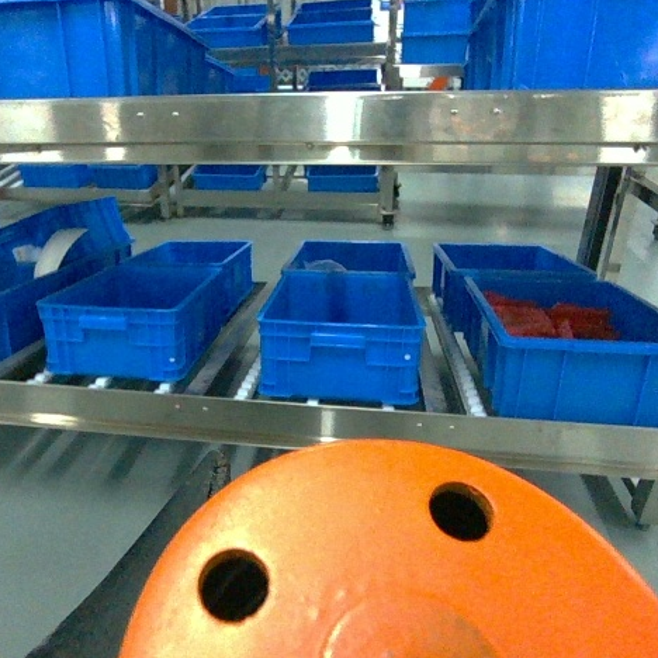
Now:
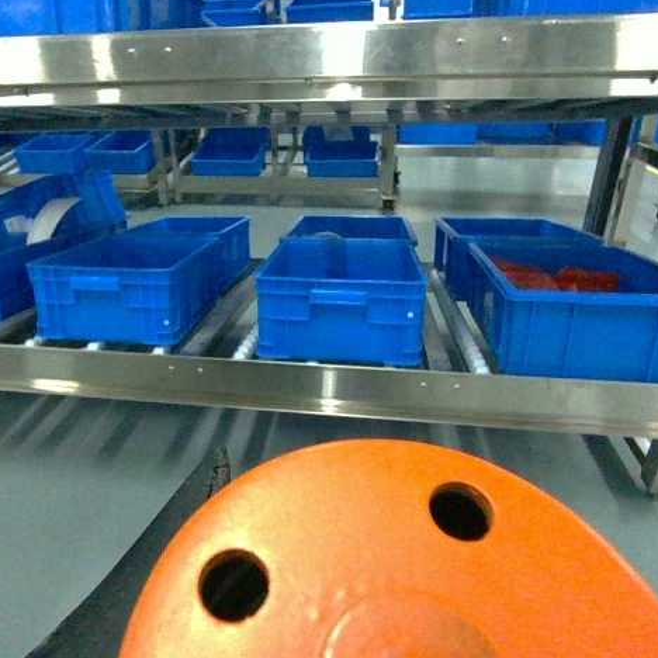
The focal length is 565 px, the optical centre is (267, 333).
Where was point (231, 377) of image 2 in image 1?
[234, 416]
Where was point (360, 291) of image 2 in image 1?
[359, 335]
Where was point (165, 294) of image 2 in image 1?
[170, 333]
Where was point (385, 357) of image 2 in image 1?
[383, 397]
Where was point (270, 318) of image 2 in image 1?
[272, 359]
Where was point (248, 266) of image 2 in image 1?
[250, 290]
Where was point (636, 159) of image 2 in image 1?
[628, 193]
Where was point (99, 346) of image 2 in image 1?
[106, 382]
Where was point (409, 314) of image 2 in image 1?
[407, 356]
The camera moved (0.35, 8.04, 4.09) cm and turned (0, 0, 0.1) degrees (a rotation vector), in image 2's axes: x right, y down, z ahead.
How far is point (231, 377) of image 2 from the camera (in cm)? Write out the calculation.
In image 1: (234, 416)
Lens distortion: small
With the camera's turn undone = (234, 416) rotated by (0, 0, -0.1) degrees = (234, 416)
Disparity in y = 416 - 377 = 39 px
Pixels from centre = 416 - 333 = 83 px
Depth = (focal length * move down - pixels from centre * move ahead) / disparity = (565 * 8.04 - 83 * 4.09) / 39 = (4542.6 - 339.47) / 39 = 4203.13 / 39 = 107.8 cm
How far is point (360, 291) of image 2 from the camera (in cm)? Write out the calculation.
In image 1: (359, 335)
Lens distortion: small
With the camera's turn undone = (359, 335) rotated by (0, 0, -0.1) degrees = (359, 335)
Disparity in y = 335 - 291 = 44 px
Pixels from centre = 335 - 333 = 2 px
Depth = (focal length * move down - pixels from centre * move ahead) / disparity = (565 * 8.04 - 2 * 4.09) / 44 = (4542.6 - 8.18) / 44 = 4534.42 / 44 = 103.1 cm
